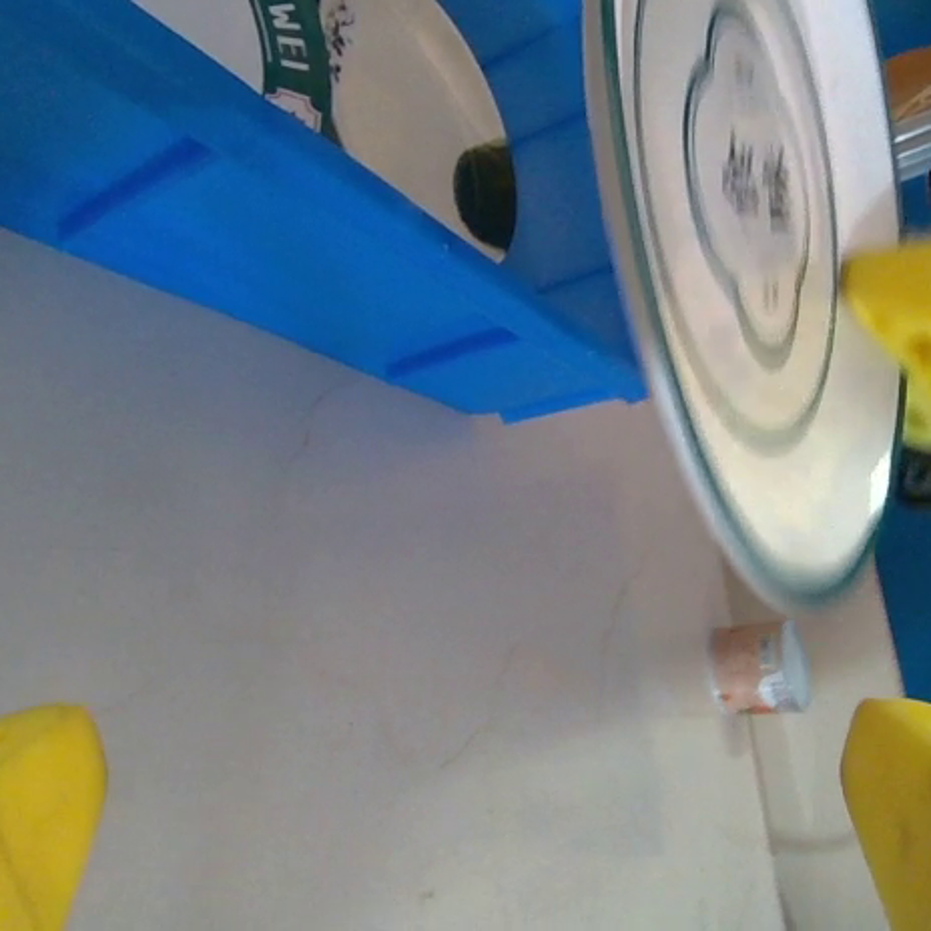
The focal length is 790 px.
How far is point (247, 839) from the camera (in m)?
0.244
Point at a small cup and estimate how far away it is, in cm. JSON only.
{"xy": [759, 661], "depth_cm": 63.2}
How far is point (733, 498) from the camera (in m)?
0.146
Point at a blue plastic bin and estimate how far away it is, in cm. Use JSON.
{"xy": [23, 97], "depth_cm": 16.8}
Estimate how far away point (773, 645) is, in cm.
63.4
